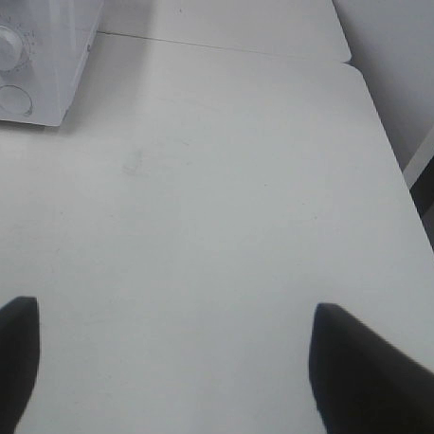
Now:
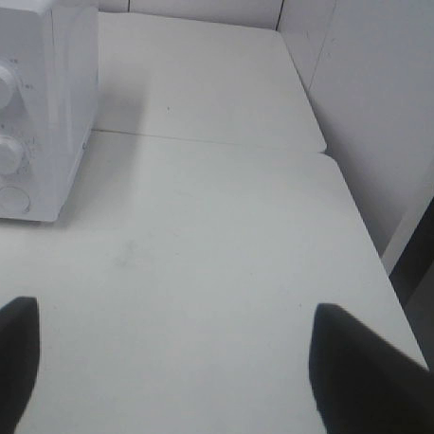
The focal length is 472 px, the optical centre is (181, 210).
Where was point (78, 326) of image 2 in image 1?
[84, 233]
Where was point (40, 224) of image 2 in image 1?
[44, 128]
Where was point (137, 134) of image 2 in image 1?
[147, 37]
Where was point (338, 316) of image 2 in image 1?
on the gripper
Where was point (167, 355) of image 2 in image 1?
[175, 264]
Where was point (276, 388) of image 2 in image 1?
[285, 299]
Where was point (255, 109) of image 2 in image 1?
[276, 13]
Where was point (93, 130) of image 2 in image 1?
[99, 31]
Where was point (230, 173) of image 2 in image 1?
[246, 82]
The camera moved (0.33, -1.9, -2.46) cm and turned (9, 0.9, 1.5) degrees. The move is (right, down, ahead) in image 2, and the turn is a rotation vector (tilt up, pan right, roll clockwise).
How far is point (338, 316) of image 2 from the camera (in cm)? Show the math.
In image 1: it moves with the camera, so can't triangulate
Depth by eye ≈ 11.0 cm
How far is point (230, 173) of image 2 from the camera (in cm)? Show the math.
In image 1: (246, 82)
Lens distortion: small
Without the rotation = (246, 82) rotated by (-9, -0.9, -1.5) degrees = (234, 158)
Disparity in y = 158 − 173 = -15 px
Pixels from centre = 158 − 210 = -52 px
Depth = (focal length × move down − pixels from centre × move ahead) / disparity = (472 × (-1.9) − (-52) × (-2.46)) / (-15) = (-896.8 − 127.92) / (-15) = -1024.72 / (-15) = 68.3 cm
